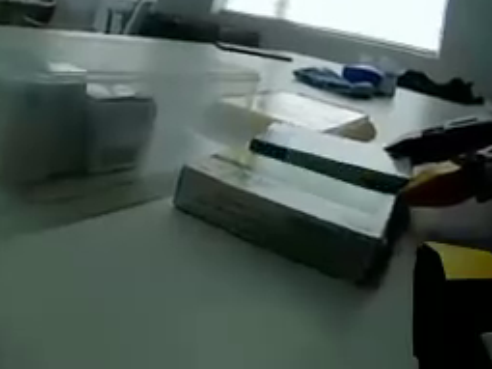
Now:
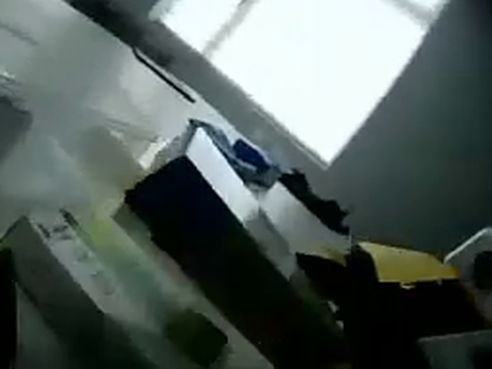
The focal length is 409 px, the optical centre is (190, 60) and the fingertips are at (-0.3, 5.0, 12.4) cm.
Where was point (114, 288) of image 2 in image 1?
[286, 188]
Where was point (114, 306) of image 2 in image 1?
[293, 199]
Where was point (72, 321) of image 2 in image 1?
[265, 226]
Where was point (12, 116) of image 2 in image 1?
[139, 107]
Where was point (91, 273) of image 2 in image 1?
[262, 185]
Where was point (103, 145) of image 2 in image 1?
[226, 112]
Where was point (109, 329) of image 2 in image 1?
[295, 216]
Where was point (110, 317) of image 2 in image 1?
[293, 208]
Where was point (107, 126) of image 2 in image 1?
[224, 96]
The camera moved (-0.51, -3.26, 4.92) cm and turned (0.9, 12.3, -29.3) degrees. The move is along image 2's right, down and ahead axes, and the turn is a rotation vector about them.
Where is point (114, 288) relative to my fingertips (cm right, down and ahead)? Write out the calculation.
Same point in image 1: (286, 188)
Lens distortion: too large to triangulate
Estimated depth ≈ 16.9 cm
Right of the camera ≈ -3.6 cm
Down from the camera ≈ 10.7 cm
Offset = (right, down, depth) - fingertips = (-3.6, 10.7, 16.9) - (-0.3, 5.0, 12.4) = (-3.3, 5.7, 4.5) cm
Would the fingertips close on that exact spot? no
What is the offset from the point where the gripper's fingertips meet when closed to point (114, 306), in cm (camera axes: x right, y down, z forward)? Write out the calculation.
Same point in image 1: (293, 199)
Lens distortion: too large to triangulate
Estimated depth ≈ 15.6 cm
Right of the camera ≈ -3.4 cm
Down from the camera ≈ 10.9 cm
Offset = (right, down, depth) - fingertips = (-3.4, 10.9, 15.6) - (-0.3, 5.0, 12.4) = (-3.1, 5.9, 3.2) cm
Would the fingertips close on that exact spot? no
